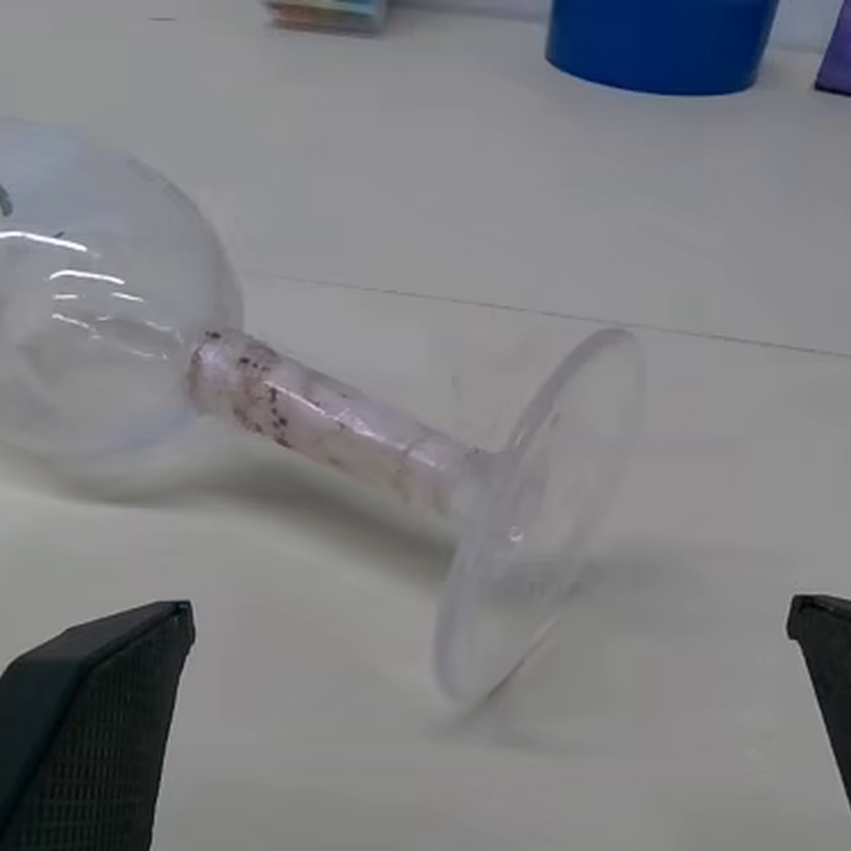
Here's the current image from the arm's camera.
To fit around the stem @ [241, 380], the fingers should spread 0.6 inches.
